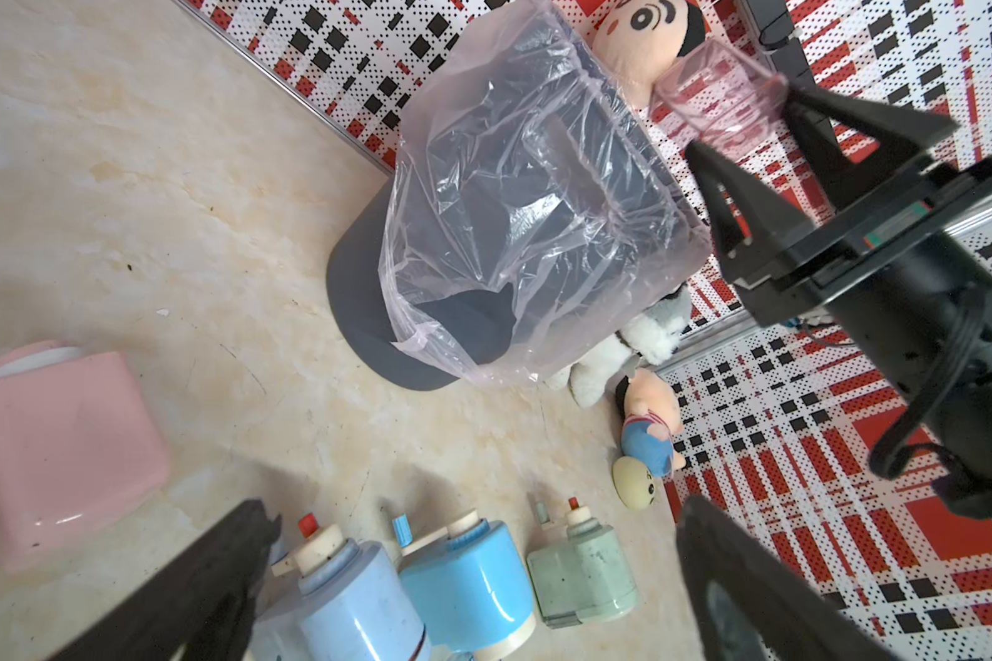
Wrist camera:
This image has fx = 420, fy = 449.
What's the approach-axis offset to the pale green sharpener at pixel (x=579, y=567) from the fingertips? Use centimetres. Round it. Estimated 17 centimetres.
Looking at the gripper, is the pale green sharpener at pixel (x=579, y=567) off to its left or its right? Going by the photo, right.
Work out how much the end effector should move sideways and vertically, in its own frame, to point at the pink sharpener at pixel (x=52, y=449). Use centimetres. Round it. Shift 16 centimetres to the left and 4 centimetres down.
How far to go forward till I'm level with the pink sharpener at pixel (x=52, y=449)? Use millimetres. 57 millimetres from the fingertips.
